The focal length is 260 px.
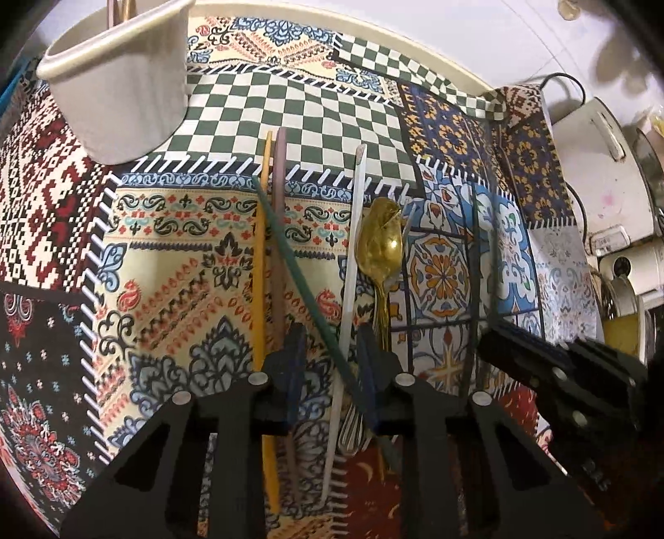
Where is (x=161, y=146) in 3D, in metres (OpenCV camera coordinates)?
(-0.110, -0.078, 0.123)

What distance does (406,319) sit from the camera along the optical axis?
0.15 metres

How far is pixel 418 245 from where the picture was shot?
0.559 feet

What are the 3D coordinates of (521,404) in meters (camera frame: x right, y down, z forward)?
(0.194, 0.141, 0.179)

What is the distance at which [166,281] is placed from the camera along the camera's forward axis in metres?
0.11

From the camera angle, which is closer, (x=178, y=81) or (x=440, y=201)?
(x=178, y=81)

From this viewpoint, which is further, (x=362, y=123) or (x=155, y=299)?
(x=362, y=123)

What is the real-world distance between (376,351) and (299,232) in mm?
79

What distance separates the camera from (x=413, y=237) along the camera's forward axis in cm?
17.0

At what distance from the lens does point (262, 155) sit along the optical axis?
146 millimetres

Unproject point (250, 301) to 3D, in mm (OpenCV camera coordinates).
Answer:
(-42, 17, 124)

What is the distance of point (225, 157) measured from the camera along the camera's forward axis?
0.14 m

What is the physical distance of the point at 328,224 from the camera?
15.0cm

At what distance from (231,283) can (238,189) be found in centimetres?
5.4

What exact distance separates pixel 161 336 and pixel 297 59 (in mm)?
252

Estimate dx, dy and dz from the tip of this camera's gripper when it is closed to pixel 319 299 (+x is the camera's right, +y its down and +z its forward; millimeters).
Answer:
(-7, -18, 6)

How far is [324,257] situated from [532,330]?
0.24 metres

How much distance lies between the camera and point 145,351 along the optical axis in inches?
3.84

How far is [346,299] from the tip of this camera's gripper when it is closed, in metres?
0.02

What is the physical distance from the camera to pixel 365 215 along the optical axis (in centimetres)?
16.0

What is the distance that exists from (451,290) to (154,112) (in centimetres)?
22.6

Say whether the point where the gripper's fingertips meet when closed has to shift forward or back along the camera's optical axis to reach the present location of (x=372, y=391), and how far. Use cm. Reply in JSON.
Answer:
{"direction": "back", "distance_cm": 5.5}

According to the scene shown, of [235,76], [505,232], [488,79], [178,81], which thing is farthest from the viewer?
[488,79]

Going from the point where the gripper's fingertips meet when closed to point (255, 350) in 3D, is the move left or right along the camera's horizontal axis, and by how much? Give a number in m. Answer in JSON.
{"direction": "left", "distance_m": 0.038}

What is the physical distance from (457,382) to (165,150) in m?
0.25

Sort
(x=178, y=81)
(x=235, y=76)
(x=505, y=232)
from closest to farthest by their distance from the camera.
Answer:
(x=178, y=81), (x=235, y=76), (x=505, y=232)
